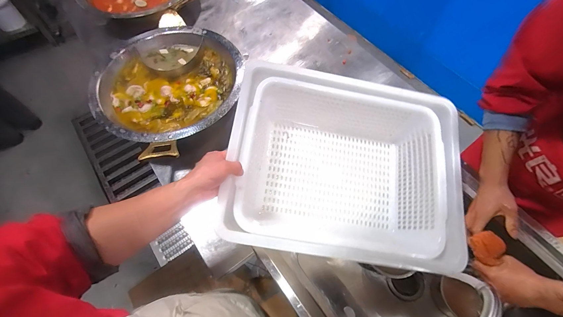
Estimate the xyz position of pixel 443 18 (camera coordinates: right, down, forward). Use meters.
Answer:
(1.121, -0.963, 1.832)

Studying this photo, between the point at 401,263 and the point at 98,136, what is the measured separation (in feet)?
6.18

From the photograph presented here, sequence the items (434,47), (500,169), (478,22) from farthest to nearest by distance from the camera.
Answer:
1. (434,47)
2. (478,22)
3. (500,169)

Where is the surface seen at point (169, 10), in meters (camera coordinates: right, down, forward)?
(-0.384, -0.509, 0.912)

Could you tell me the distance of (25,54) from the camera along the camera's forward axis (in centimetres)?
198.7

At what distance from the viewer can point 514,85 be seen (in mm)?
570

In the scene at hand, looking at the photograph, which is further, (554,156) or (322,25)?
(322,25)

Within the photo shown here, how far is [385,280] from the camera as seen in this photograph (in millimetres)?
832

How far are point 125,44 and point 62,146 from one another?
4.607ft

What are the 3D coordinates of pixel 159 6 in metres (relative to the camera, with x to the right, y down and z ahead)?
(-0.438, -0.544, 0.953)

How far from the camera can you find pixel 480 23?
173.8cm

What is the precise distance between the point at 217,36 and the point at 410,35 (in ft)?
5.91

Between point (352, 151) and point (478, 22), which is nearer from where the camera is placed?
point (352, 151)

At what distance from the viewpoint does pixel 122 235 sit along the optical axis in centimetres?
40.2

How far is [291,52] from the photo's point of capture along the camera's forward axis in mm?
931

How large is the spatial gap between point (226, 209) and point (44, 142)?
197.1 centimetres

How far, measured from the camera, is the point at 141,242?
418 mm

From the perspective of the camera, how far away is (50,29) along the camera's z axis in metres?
2.03

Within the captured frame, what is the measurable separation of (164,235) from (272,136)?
1.07 meters

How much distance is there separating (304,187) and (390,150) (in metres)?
0.26

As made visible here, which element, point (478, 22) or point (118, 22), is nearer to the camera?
point (118, 22)

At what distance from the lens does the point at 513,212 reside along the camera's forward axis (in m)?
0.56

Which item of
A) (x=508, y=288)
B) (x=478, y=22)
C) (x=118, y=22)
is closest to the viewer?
(x=508, y=288)
